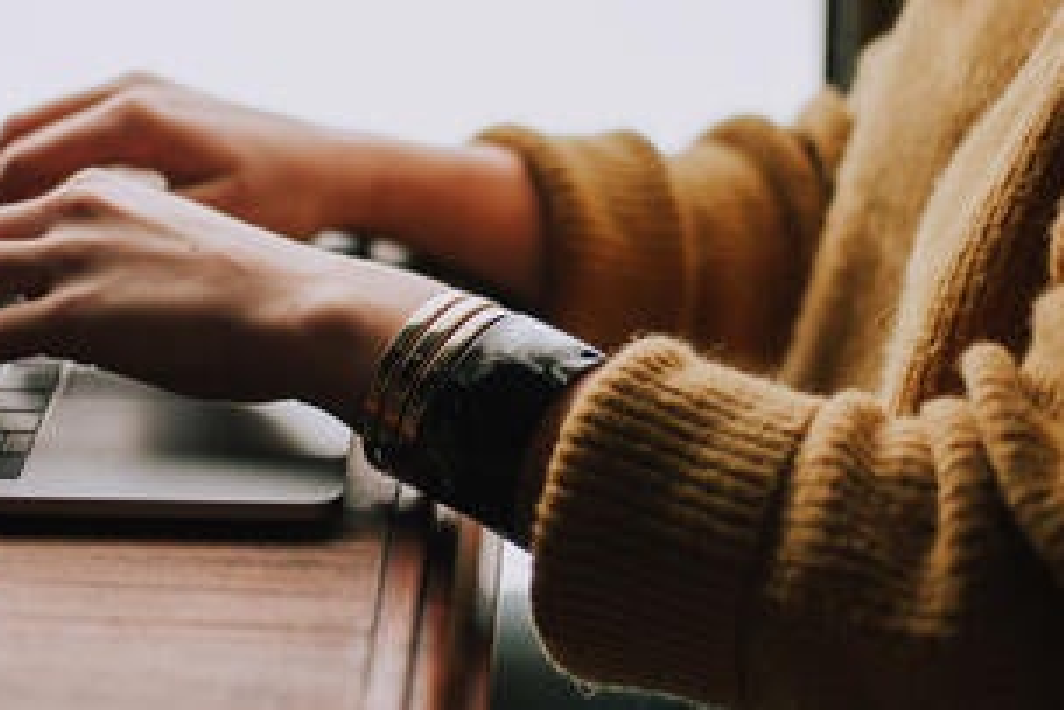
spatial distance the sweater cuff near (603, 232) to the bracelet near (467, 400):
223 mm
the bracelet near (467, 400) width:
56 mm
the sweater cuff near (603, 232) depth (from camera):
1011 mm
